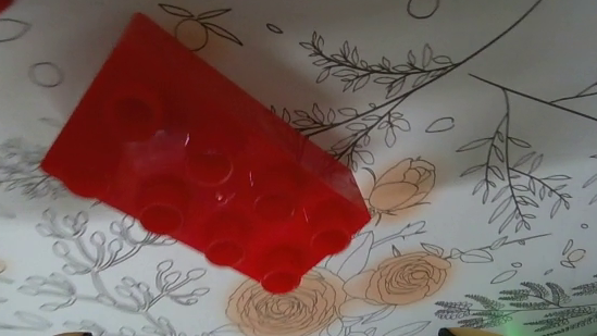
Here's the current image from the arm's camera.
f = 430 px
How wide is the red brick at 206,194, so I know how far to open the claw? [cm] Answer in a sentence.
The breadth of the red brick at 206,194 is about 3.5 centimetres.
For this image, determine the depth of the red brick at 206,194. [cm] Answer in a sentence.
The z-distance from the camera to the red brick at 206,194 is 8.6 centimetres.
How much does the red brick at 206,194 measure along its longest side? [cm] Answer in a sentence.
The estimated length of the red brick at 206,194 is 6.1 centimetres.
